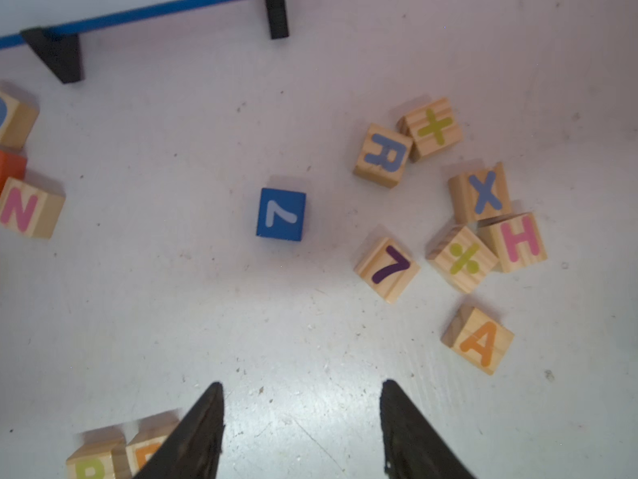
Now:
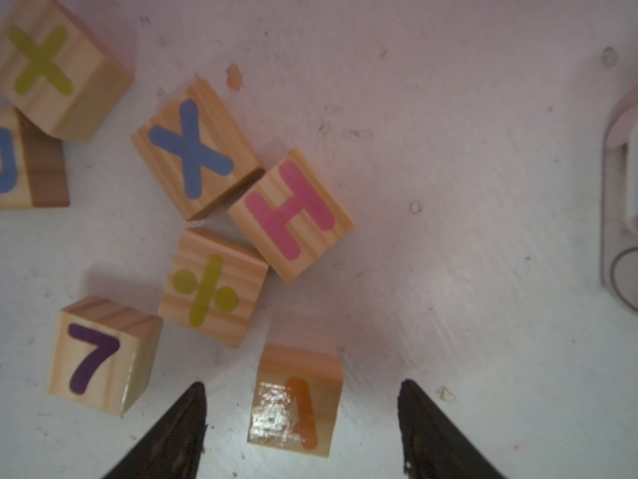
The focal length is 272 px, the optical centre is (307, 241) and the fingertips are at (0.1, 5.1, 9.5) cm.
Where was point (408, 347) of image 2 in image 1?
[541, 338]
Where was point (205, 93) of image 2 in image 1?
[500, 171]
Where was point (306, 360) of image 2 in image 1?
[497, 317]
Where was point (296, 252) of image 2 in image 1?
[516, 259]
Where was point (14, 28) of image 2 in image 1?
[429, 109]
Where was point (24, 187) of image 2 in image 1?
[399, 173]
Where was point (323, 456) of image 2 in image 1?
[489, 373]
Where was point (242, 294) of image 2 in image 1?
[481, 267]
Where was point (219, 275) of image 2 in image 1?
[474, 254]
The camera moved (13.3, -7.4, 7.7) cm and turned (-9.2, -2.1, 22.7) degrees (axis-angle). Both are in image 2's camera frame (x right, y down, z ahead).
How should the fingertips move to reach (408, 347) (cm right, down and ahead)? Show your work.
In image 1: (541, 338)
Lens distortion: small
Corrected for the turn = (541, 338) rotated by (9.2, 2.1, -22.7) degrees = (566, 195)
Disparity in x = 566 - 408 = 158 px
Pixels from centre = 566 - 307 = 259 px
Depth = (focal length * move right - pixels from centre * move ahead) / disparity = (272 * 13.3 - 259 * 7.7) / 158 = (3617.6 - 1994.3) / 158 = 1623.3 / 158 = 10.3 cm
Right of the camera ≈ 3.8 cm
Down from the camera ≈ 3.7 cm
From the fingertips = (right, down, depth) - fingertips = (3.8, 3.7, 10.3) - (0.1, 5.1, 9.5) = (3.7, -1.4, 0.8) cm
If I closed now, would that point be between the fingertips? maybe
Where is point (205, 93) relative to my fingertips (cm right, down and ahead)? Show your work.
In image 1: (500, 171)
Lens distortion: small
Corrected for the turn = (500, 171) rotated by (9.2, 2.1, -22.7) degrees = (476, 39)
Disparity in x = 476 - 205 = 271 px
Pixels from centre = 476 - 307 = 169 px
Depth = (focal length * move right - pixels from centre * move ahead) / disparity = (272 * 13.3 - 169 * 7.7) / 271 = (3617.6 - 1301.3) / 271 = 2316.3 / 271 = 8.5 cm
Right of the camera ≈ -3.2 cm
Down from the camera ≈ -4.4 cm
From the fingertips = (right, down, depth) - fingertips = (-3.2, -4.4, 8.5) - (0.1, 5.1, 9.5) = (-3.3, -9.5, -1.0) cm
If I closed now, would that point be between the fingertips? no
